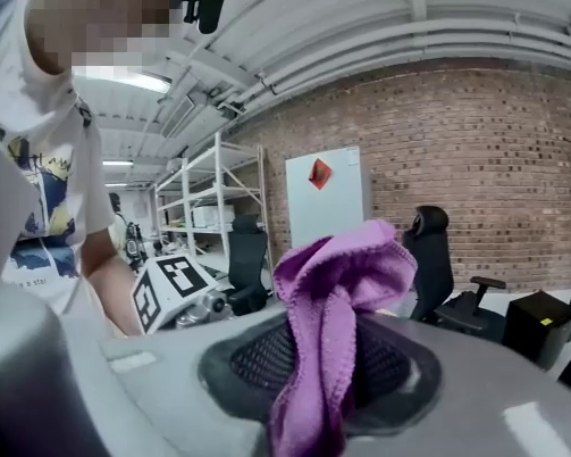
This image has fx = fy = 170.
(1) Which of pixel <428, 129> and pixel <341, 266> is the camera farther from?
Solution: pixel <428, 129>
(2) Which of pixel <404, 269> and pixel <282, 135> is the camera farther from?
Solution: pixel <282, 135>
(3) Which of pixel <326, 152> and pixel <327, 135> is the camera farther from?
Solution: pixel <327, 135>
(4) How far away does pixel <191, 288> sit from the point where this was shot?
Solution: That's 0.180 meters.
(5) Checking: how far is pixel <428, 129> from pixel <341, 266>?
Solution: I get 1.599 meters.
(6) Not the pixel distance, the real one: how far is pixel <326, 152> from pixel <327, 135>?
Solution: 0.750 meters
